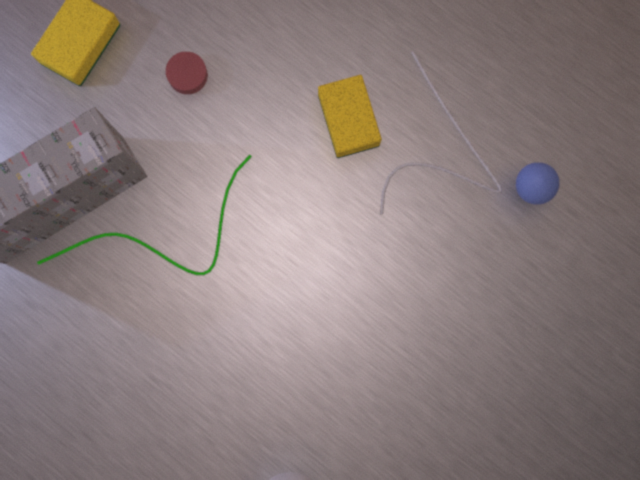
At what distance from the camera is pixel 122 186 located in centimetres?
101.9

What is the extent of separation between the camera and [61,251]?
40.36 inches

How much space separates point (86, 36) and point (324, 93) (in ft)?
1.090

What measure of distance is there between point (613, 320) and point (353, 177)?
400mm

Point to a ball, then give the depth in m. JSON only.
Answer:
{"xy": [537, 183], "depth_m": 0.991}

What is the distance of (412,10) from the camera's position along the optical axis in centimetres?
107.9

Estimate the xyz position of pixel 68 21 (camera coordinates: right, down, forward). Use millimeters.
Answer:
(-342, -297, 1035)

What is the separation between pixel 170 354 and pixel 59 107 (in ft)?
1.234

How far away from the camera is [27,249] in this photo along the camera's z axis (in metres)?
1.025

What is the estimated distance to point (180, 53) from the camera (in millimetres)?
1049

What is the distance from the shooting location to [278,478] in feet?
3.149

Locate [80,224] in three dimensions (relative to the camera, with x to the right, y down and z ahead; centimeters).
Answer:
(-32.6, -2.1, 103.5)

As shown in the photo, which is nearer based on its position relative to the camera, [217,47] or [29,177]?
[29,177]

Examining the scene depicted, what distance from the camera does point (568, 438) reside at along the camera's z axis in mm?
1002

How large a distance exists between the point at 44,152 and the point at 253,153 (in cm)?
27.7

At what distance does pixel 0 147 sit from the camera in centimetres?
104.8

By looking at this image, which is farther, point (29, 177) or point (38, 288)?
point (38, 288)
